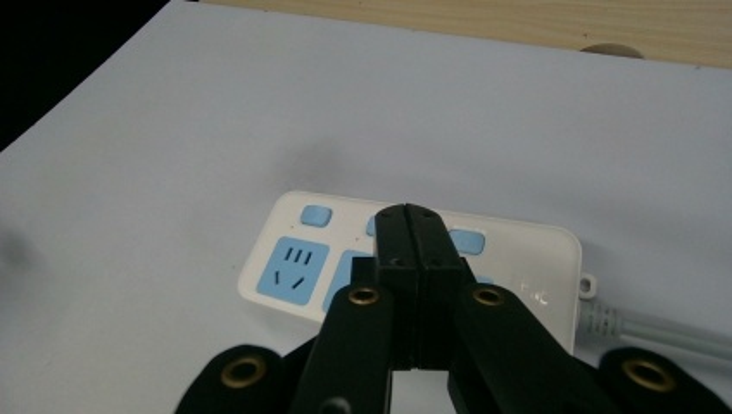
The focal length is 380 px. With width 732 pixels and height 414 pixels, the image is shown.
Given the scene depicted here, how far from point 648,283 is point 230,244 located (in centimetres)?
24.1

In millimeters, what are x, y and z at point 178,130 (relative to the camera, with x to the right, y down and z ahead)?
(-175, -74, 352)

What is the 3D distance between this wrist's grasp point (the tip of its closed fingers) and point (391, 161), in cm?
14.5

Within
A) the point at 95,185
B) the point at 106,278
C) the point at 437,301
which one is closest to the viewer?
the point at 437,301

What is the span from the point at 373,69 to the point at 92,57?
435 mm

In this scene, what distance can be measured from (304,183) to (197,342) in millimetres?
123

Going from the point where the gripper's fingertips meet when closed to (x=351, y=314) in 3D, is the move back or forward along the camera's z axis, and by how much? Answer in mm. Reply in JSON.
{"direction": "back", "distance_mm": 46}

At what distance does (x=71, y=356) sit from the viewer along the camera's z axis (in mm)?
256

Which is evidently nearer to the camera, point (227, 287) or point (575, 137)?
point (575, 137)

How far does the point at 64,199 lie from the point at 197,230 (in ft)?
0.60

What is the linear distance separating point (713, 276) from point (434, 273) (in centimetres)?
16.5

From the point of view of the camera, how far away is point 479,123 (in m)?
0.24

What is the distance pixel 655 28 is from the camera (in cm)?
25.9

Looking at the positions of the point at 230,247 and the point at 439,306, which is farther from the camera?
the point at 230,247

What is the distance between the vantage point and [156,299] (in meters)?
0.26

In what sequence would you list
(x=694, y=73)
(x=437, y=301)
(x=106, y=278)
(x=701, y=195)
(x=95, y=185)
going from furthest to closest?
(x=95, y=185), (x=106, y=278), (x=694, y=73), (x=701, y=195), (x=437, y=301)

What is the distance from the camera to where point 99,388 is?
0.23m

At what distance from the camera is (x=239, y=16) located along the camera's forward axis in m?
0.43

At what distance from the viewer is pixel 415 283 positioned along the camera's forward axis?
77mm

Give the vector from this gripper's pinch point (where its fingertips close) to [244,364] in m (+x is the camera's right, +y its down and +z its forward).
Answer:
(-0.028, 0.017, -0.053)

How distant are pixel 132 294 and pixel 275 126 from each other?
0.16m

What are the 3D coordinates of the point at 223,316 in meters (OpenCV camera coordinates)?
(-0.088, 0.068, 0.233)

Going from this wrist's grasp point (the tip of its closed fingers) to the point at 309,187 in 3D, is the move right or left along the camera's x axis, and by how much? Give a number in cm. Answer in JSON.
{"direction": "left", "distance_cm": 4.7}

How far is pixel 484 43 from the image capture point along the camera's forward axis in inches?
11.05

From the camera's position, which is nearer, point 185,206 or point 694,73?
point 694,73

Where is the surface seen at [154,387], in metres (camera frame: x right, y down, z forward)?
(-0.126, 0.107, 0.223)

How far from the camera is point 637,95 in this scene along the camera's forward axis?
219 millimetres
